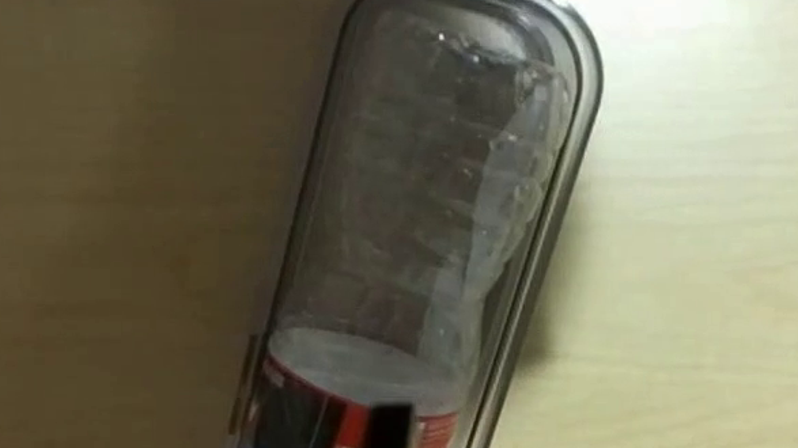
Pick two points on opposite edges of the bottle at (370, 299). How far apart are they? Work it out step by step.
True size ≈ 6.0 cm
Opposite edges: (286, 276), (481, 330)
Size in the image = √((481 − 286)² + (330 − 276)²) = 202 px
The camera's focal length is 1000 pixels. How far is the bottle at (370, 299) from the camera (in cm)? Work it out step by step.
Depth = focal length × true size ÷ size in the image = 1000 × 6.0 ÷ 202 = 29.7 cm
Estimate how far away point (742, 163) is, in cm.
35.6
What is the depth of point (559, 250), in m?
0.359
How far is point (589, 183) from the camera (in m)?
0.352
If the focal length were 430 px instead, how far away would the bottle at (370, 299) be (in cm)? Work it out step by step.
Depth = focal length × true size ÷ size in the image = 430 × 6.0 ÷ 202 = 12.8 cm
